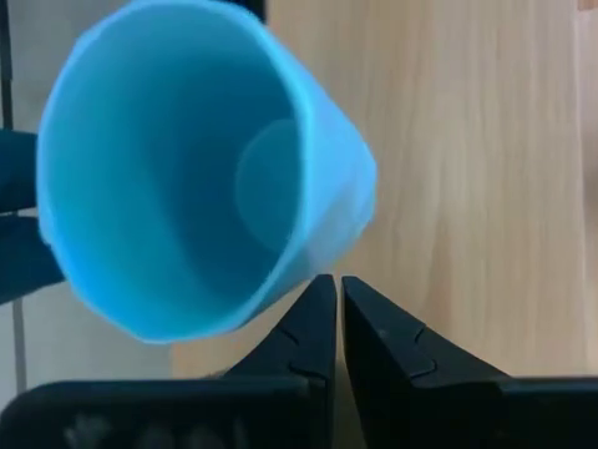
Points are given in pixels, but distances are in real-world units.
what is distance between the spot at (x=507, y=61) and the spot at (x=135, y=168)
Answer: 14.4 centimeters
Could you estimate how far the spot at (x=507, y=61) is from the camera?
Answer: 15.5 centimeters
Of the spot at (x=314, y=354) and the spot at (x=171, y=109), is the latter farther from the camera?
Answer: yep
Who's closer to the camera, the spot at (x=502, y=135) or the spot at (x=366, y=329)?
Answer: the spot at (x=366, y=329)
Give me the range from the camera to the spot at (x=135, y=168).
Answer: 13.9 centimeters
